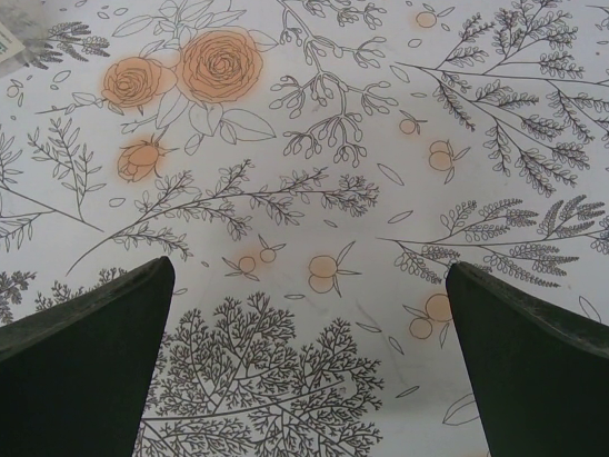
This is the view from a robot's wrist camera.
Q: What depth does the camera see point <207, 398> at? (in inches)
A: Approximately 6.5 in.
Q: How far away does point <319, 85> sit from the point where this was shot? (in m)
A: Its depth is about 0.193 m.
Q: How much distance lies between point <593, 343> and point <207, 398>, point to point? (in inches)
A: I get 5.2 in.
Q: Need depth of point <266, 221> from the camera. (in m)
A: It's about 0.180 m away.
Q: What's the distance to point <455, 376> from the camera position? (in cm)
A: Maybe 16.1 cm.
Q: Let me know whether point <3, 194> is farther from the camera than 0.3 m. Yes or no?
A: no
